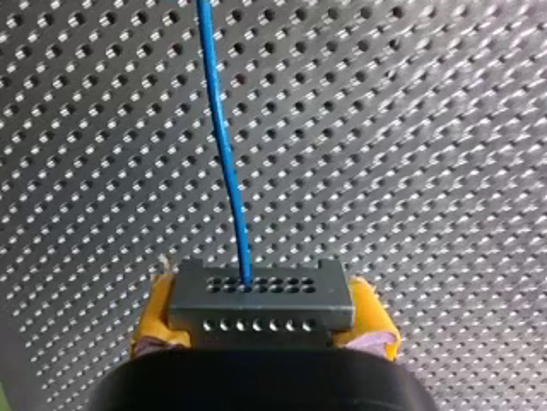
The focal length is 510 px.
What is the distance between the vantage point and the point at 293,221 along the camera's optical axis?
0.407 metres

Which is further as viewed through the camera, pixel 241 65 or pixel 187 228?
pixel 187 228

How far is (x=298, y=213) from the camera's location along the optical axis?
1.321 ft

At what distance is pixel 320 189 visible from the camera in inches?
15.45

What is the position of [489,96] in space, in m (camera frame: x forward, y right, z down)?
(0.357, 0.146, -0.073)

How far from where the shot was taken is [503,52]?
0.342 m

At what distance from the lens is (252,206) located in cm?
40.3

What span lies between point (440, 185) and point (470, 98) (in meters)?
0.068

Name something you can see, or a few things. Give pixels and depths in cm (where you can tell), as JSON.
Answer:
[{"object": "connector", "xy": [260, 297]}, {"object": "table", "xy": [445, 129], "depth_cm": 37.3}]

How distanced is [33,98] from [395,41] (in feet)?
0.807

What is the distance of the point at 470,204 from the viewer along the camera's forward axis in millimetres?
401

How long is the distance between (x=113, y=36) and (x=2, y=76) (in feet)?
0.272

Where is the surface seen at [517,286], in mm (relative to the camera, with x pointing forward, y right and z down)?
(444, 206, 69)

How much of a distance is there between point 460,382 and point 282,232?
9.86 inches

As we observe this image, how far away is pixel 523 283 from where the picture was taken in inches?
17.40

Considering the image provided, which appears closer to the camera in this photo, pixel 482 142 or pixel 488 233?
pixel 482 142

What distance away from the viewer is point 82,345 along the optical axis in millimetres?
477

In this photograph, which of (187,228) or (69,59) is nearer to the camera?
(69,59)
